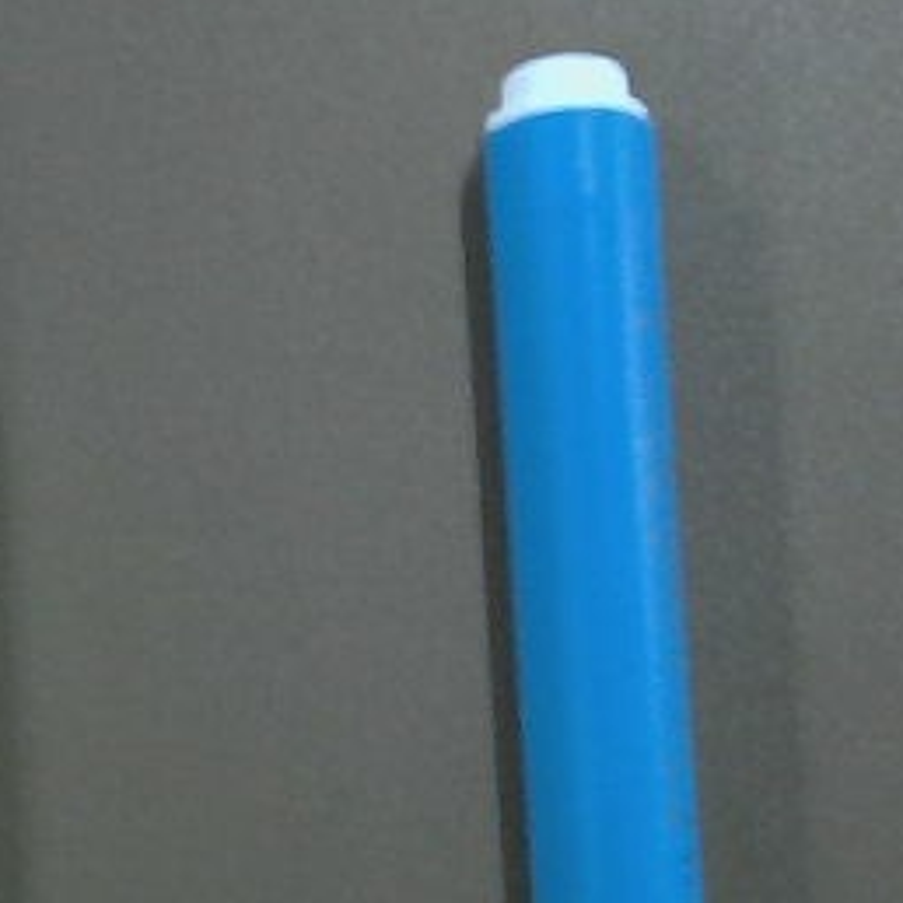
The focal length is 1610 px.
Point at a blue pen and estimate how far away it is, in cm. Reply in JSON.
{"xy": [568, 134], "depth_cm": 13.5}
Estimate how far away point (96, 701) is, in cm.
14.9
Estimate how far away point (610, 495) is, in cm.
13.5
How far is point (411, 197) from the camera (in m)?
0.152
